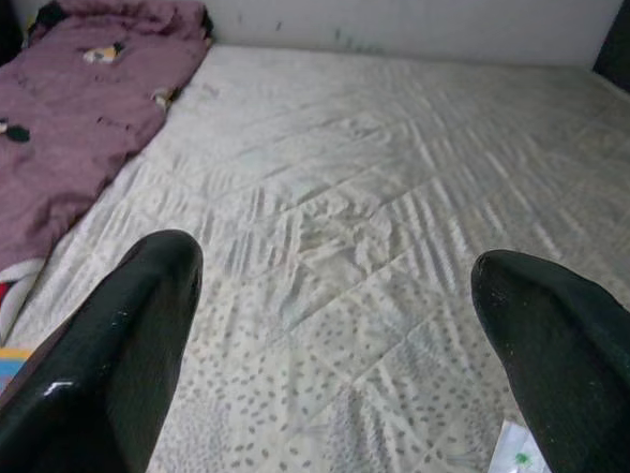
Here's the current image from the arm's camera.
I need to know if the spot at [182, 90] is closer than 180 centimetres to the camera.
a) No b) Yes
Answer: b
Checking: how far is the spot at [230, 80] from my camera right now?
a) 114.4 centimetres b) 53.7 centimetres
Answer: a
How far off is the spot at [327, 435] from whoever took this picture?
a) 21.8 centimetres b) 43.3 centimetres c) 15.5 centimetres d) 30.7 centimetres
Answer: b
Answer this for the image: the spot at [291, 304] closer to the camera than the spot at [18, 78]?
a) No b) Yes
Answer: b
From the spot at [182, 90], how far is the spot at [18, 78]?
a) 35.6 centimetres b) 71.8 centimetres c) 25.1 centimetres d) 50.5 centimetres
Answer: a
